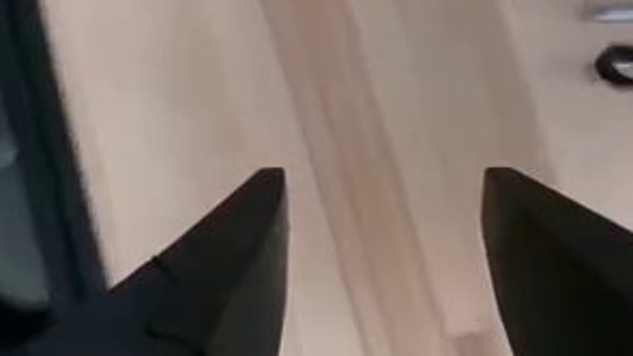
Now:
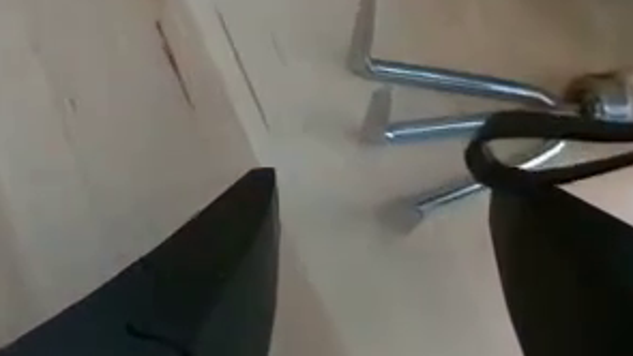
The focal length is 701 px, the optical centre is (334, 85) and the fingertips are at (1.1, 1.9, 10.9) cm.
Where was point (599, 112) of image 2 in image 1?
out of view
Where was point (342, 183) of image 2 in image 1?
[568, 42]
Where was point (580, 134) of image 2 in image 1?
out of view
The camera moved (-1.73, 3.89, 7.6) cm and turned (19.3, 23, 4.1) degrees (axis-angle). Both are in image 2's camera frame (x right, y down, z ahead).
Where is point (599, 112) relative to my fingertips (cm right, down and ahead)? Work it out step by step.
Same point in image 1: out of view, so can't triangulate
Estimated depth: about 14.7 cm
Right of the camera = (x - centre x) * depth / focal length = (599 - 334) * 14.7 / 701 = 5.6 cm
Down from the camera = (y - centre y) * depth / focal length = (112 - 85) * 14.7 / 701 = 0.6 cm
From the fingertips = (right, down, depth) - fingertips = (5.6, 0.6, 14.7) - (1.1, 1.9, 10.9) = (4.5, -1.3, 3.8) cm
Between the fingers? no
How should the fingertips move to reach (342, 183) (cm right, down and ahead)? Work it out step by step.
Same point in image 1: (568, 42)
Lens distortion: small
With the camera's turn undone = (568, 42) rotated by (-19.3, -23, -4.1) degrees = (284, 276)
Disparity in y = 276 - 183 = 93 px
Pixels from centre = 276 - 85 = 191 px
Depth = (focal length * move down - pixels from centre * move ahead) / disparity = (701 * 3.89 - 191 * 7.6) / 93 = (2726.89 - 1451.6) / 93 = 1275.29 / 93 = 13.7 cm
Right of the camera = (x - centre x) * depth / focal length = (342 - 334) * 13.7 / 701 = 0.2 cm
Down from the camera = (y - centre y) * depth / focal length = (183 - 85) * 13.7 / 701 = 1.9 cm
From the fingertips = (right, down, depth) - fingertips = (0.2, 1.9, 13.7) - (1.1, 1.9, 10.9) = (-0.9, 0.0, 2.8) cm
Between the fingers? no
